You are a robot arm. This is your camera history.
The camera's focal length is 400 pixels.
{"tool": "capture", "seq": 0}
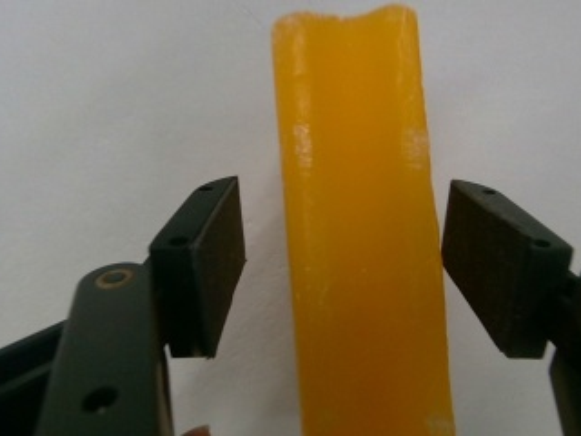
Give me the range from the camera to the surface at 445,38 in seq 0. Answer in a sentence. The image puts the surface at 445,38 in seq 0 at a depth of 5.5 inches.
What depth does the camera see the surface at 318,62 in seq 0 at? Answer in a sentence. By my estimate, the surface at 318,62 in seq 0 is 3.0 inches from the camera.
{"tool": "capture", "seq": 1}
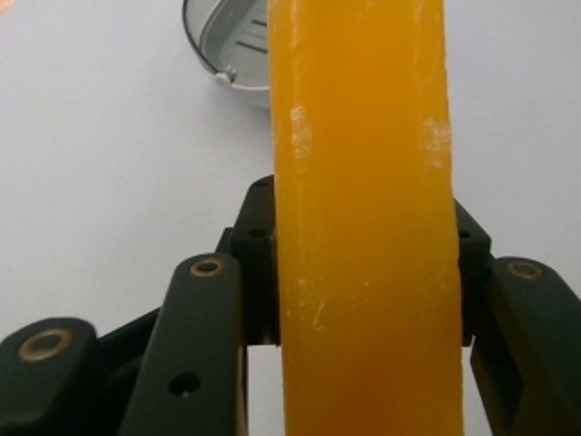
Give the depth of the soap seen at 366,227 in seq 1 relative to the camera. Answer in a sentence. Relative to the camera, the soap seen at 366,227 in seq 1 sits at a depth of 2.9 inches.
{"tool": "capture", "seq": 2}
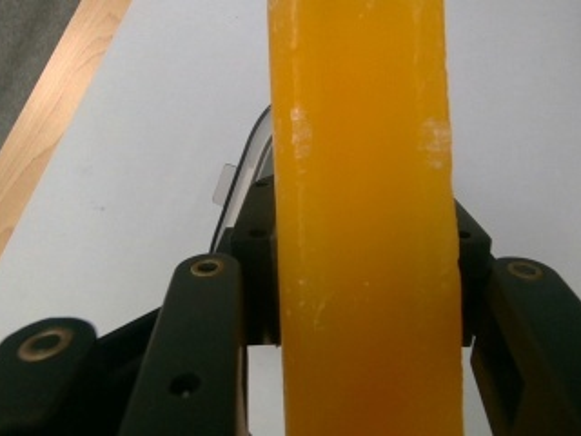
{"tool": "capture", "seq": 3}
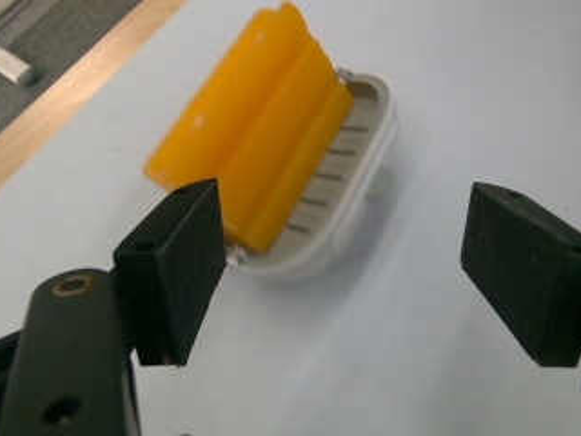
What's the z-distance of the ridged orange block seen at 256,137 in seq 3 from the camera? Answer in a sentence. By my estimate, the ridged orange block seen at 256,137 in seq 3 is 7.4 inches from the camera.
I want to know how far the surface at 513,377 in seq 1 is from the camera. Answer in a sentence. The distance from the camera to the surface at 513,377 in seq 1 comes out to 2.7 inches.
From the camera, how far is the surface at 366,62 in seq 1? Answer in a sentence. The surface at 366,62 in seq 1 is at a depth of 2.9 inches.
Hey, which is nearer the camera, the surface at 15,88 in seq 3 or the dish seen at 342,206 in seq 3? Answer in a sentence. When the surface at 15,88 in seq 3 and the dish seen at 342,206 in seq 3 are compared by distance to the camera, the closer is the dish seen at 342,206 in seq 3.
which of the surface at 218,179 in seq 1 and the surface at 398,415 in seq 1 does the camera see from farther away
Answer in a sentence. Of the surface at 218,179 in seq 1 and the surface at 398,415 in seq 1, the one sitting further away is the surface at 218,179 in seq 1.
